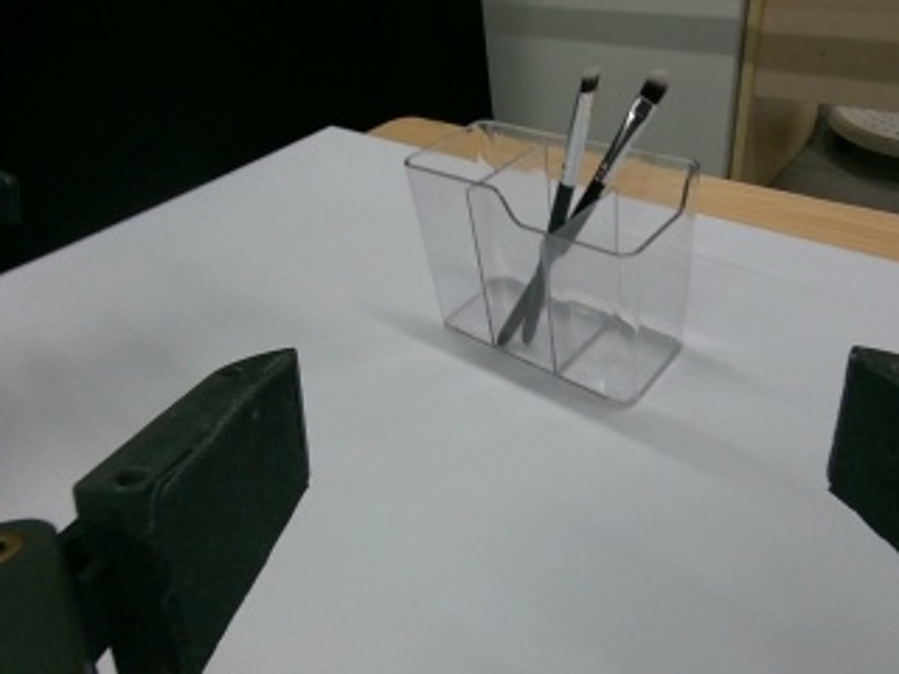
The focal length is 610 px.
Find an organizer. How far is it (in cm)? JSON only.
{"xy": [608, 268], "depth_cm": 24.4}
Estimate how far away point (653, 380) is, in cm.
29.7
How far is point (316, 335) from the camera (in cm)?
36.2
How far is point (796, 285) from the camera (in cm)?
34.8
